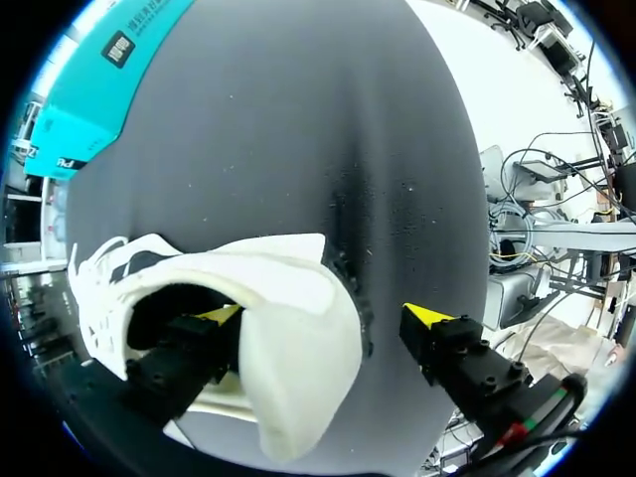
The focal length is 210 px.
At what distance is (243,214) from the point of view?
149 millimetres

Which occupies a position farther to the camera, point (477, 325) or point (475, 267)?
point (475, 267)

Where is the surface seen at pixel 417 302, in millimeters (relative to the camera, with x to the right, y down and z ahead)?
(75, 53, 146)

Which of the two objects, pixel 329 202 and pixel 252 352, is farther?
pixel 329 202

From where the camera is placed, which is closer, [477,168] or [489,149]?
[477,168]

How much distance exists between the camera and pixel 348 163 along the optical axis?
0.146 m

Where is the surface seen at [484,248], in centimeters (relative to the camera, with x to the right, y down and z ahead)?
(14.2, 1.3, 14.3)

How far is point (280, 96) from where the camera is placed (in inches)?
5.80

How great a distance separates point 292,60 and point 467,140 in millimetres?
180

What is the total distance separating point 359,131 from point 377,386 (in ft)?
0.710

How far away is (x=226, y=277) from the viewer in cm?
7.4

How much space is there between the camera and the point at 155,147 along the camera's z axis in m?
0.152

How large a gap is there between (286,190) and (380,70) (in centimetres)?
14.4

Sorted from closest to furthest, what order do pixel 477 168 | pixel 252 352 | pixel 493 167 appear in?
1. pixel 252 352
2. pixel 477 168
3. pixel 493 167

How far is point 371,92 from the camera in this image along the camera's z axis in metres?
0.145

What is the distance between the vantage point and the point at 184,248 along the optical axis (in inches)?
5.96

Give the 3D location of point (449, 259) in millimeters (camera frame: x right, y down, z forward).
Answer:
(102, 20, 144)

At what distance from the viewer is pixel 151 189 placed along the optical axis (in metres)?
0.153

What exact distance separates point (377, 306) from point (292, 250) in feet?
0.248

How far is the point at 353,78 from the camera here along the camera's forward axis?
5.72 inches

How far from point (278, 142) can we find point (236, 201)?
0.182 feet

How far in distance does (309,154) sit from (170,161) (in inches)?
5.32

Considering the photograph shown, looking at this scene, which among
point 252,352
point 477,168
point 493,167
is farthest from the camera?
point 493,167
